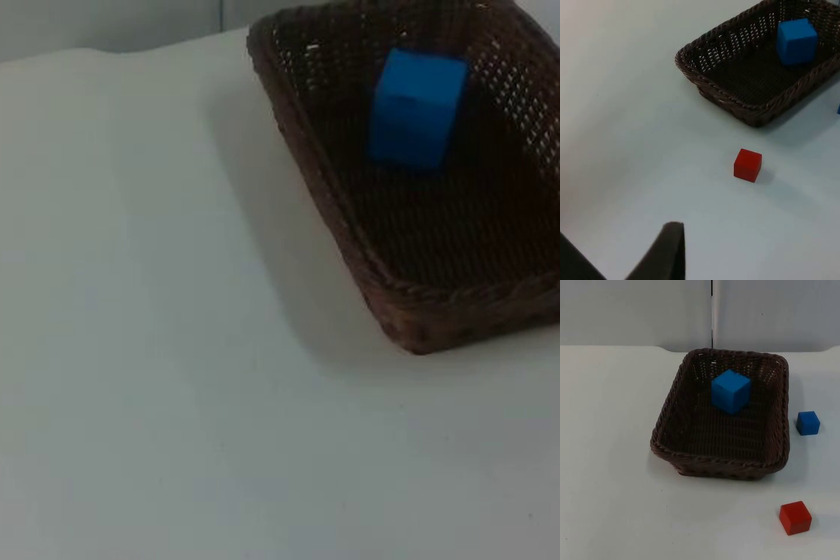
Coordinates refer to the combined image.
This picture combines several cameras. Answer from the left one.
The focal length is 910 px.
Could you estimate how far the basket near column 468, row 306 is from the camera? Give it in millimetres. 456 mm, roughly.
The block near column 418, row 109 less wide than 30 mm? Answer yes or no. No
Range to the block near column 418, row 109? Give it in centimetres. Looks like 56.4 cm.
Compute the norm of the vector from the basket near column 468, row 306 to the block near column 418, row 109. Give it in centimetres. Around 16.8 cm, point to point.
